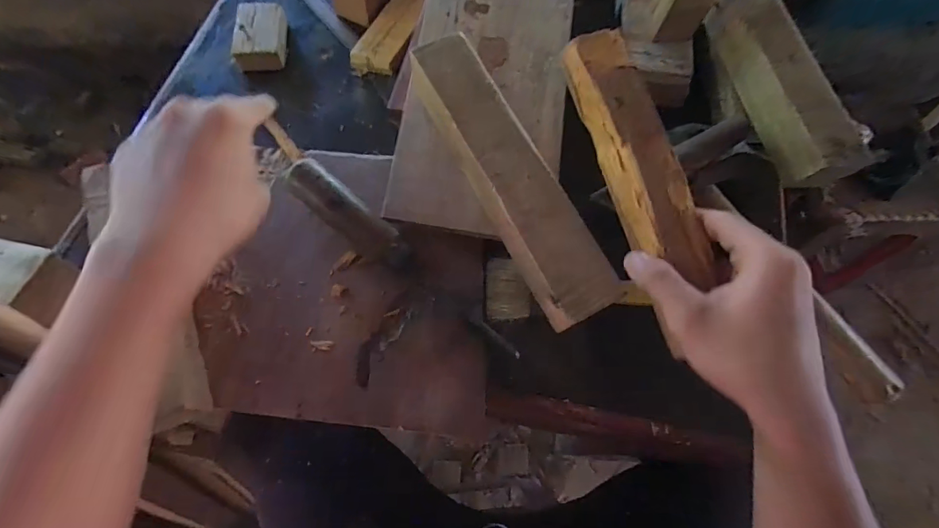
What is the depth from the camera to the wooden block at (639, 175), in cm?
30.2
